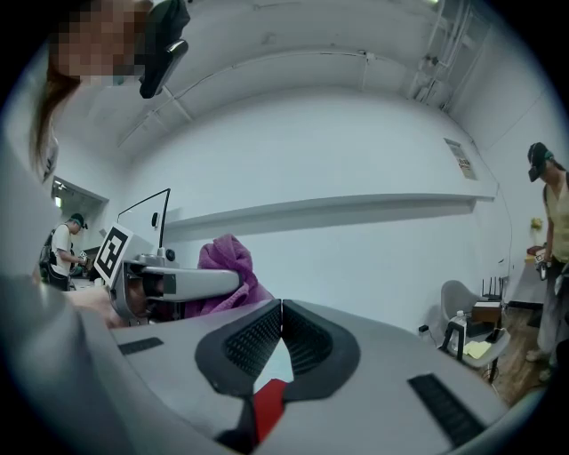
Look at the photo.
<question>Tell me the distance from the viewpoint to the surface at (340, 229). A rough figure will do.</question>
<answer>0.88 metres</answer>
<question>Which is closer: the surface at (193, 125), the surface at (339, 209)?</question>
<answer>The surface at (339, 209)</answer>
<question>Depth reading at the surface at (264, 168)? A rough figure will do.</question>
<answer>0.89 metres</answer>
<question>Estimate depth: the surface at (258, 137). A rough figure will do.</question>
<answer>0.98 metres</answer>
